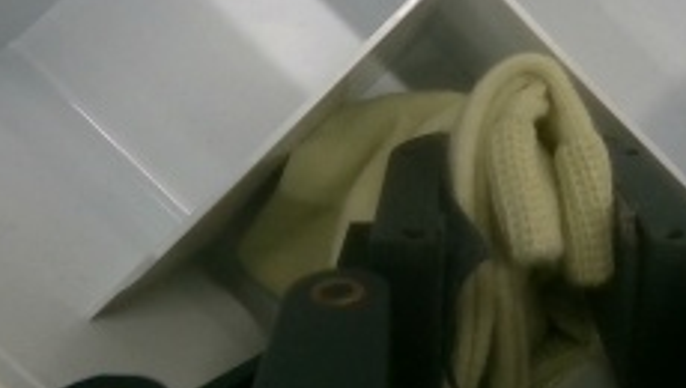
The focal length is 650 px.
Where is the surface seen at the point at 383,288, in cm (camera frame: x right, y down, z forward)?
(0.5, 1.0, 7.3)

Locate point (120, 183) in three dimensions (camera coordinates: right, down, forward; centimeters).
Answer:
(-4.6, -0.3, 14.6)

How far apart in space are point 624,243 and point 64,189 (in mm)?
98

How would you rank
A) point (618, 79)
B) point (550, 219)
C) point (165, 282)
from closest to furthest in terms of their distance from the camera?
1. point (550, 219)
2. point (165, 282)
3. point (618, 79)

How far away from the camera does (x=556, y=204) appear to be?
0.284ft

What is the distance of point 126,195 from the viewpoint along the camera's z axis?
145 mm

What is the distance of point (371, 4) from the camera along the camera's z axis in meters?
0.148

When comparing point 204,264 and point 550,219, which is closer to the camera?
point 550,219

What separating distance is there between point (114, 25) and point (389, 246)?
101 millimetres

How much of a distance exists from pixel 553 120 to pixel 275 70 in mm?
77

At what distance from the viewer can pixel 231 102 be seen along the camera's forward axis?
0.493 ft

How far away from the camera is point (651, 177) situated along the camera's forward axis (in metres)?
0.085

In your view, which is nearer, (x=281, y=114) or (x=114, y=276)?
(x=114, y=276)

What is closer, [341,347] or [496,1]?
[341,347]

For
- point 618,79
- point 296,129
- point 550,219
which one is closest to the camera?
point 550,219

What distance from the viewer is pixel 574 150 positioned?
0.087m

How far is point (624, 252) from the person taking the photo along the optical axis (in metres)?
0.077

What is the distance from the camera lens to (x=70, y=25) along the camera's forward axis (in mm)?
150

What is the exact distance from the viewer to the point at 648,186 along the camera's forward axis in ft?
0.269

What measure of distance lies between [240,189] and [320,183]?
0.043 feet

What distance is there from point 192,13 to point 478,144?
86 mm

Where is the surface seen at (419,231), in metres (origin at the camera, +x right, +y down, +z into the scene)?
(0.009, 0.004, 0.078)
